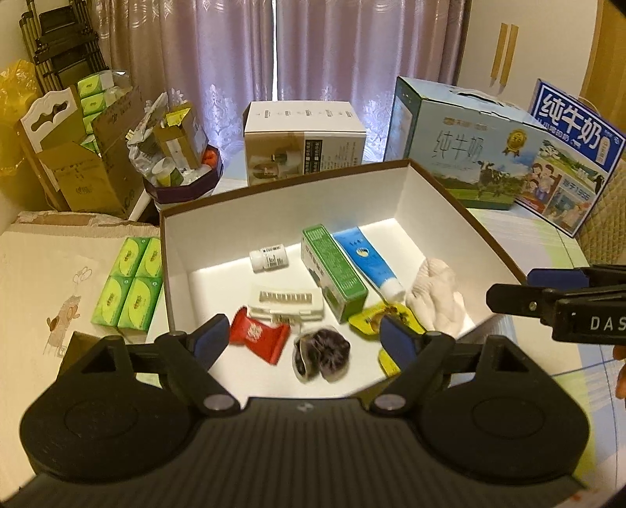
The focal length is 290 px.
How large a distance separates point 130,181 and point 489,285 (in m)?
1.128

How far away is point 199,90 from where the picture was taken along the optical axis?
4.208 feet

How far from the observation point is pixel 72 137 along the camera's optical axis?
82.1 centimetres

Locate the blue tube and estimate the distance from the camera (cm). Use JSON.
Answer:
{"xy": [366, 258], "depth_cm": 40.0}

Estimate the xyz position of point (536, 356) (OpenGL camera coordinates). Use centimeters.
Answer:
(33.1, -15.6, -29.8)

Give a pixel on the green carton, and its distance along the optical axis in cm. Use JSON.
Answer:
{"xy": [333, 270], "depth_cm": 32.8}

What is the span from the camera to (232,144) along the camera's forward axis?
4.839 ft

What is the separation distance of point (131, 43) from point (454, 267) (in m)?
1.713

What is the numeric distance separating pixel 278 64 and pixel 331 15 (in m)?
0.342

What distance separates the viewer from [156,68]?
1167mm

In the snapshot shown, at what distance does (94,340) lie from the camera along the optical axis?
0.453 metres

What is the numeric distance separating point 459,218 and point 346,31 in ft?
3.827

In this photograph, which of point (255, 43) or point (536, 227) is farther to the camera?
point (255, 43)

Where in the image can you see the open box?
(462, 203)

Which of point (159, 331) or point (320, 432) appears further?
point (159, 331)

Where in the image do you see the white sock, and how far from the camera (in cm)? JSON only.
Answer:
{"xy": [434, 293], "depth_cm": 31.9}

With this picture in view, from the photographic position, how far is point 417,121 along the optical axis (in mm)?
379

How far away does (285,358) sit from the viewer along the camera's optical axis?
0.312m

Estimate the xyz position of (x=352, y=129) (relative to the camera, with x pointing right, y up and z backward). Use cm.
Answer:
(7.1, 17.8, -40.8)

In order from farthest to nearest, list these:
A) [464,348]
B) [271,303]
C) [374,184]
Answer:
[374,184]
[271,303]
[464,348]

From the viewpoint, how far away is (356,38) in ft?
3.486
